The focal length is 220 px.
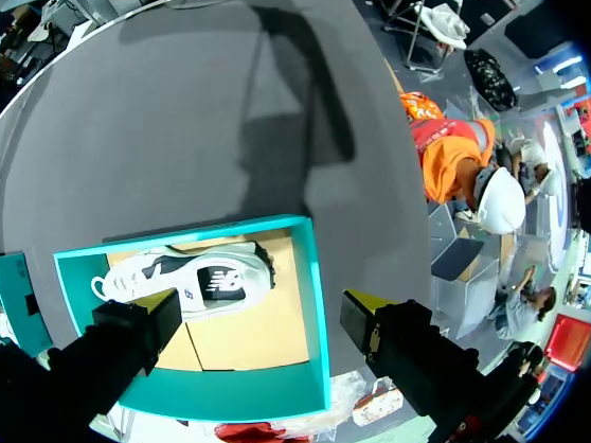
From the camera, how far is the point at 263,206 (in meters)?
0.36

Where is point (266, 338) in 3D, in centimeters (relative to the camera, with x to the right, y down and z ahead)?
(-4.7, 21.2, 36.4)

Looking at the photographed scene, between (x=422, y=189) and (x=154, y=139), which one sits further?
(x=422, y=189)

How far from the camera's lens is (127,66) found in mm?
300

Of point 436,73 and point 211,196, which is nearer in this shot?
point 211,196

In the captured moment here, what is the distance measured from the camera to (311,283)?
243mm

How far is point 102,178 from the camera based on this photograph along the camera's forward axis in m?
0.31

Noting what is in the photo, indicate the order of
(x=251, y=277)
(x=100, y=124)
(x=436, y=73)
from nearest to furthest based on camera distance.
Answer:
(x=251, y=277), (x=100, y=124), (x=436, y=73)

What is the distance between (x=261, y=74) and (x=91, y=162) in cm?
38.9

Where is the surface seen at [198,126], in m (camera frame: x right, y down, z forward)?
(-0.164, -0.164, 0.337)

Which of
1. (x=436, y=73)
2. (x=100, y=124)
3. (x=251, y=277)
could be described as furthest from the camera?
(x=436, y=73)

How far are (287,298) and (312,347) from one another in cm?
9.7

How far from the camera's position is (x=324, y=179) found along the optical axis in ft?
1.22

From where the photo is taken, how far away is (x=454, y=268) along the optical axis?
1.14 m

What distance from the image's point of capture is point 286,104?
35.7cm

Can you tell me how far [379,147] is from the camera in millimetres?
385

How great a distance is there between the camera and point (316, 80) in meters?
0.36

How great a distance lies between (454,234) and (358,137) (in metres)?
1.47

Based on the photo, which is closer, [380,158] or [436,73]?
[380,158]

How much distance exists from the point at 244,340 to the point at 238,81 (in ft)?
1.55

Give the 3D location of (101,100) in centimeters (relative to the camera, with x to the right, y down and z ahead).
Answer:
(-41.9, -26.6, 29.6)

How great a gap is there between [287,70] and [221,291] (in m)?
0.40

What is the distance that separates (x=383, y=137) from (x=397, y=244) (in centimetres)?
20.4
